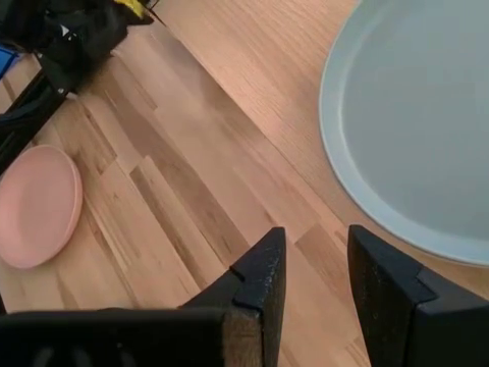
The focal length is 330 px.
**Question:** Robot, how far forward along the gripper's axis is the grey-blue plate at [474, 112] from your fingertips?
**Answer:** About 9.9 cm.

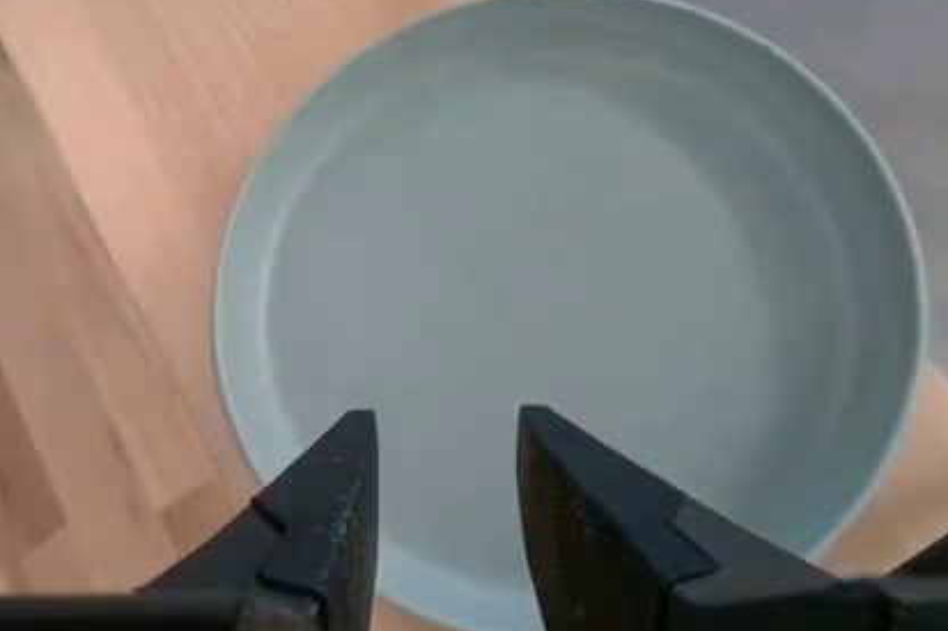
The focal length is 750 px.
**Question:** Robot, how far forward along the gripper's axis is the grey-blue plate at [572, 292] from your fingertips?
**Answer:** About 11.5 cm.

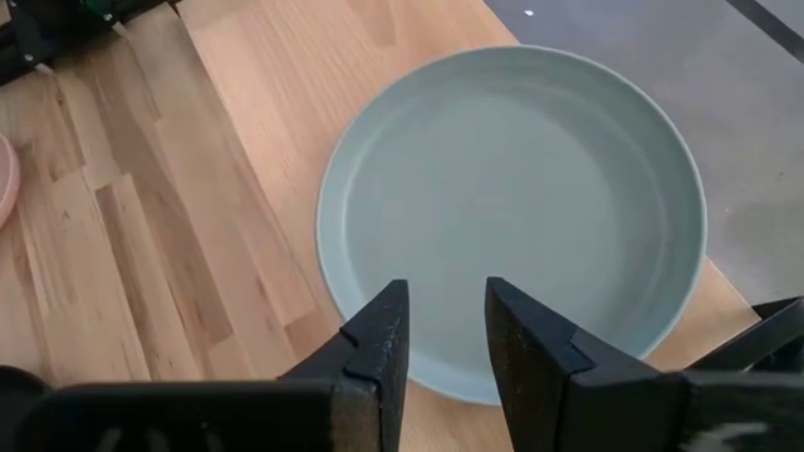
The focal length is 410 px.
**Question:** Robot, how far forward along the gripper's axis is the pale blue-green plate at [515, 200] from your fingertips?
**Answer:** About 11.9 cm.

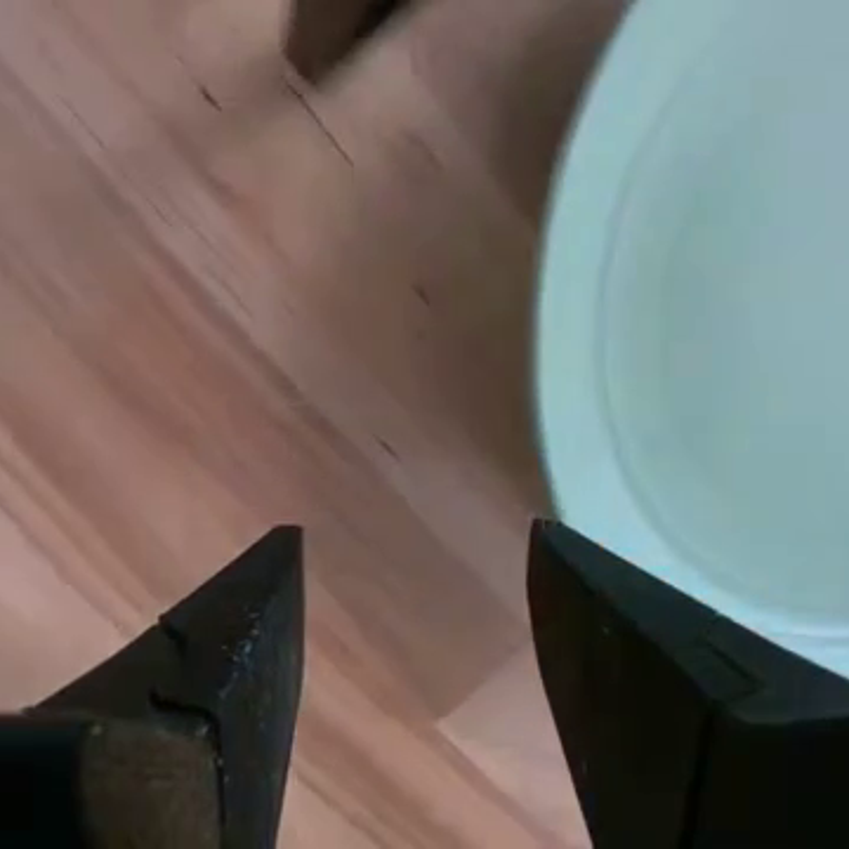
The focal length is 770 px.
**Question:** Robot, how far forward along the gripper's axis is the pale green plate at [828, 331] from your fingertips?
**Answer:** About 7.6 cm.

